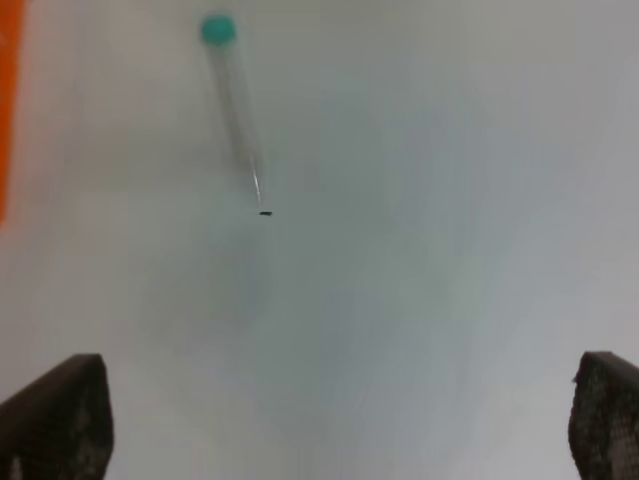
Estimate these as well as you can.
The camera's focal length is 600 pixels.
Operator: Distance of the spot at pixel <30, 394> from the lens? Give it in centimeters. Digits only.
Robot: 9.8
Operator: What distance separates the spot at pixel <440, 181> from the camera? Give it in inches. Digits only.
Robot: 15.2
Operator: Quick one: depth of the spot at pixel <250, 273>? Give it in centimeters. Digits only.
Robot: 38.2
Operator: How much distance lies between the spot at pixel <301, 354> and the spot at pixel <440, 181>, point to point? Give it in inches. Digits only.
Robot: 5.5
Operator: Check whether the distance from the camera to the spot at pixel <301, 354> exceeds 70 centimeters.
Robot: no
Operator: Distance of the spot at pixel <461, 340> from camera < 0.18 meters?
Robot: no
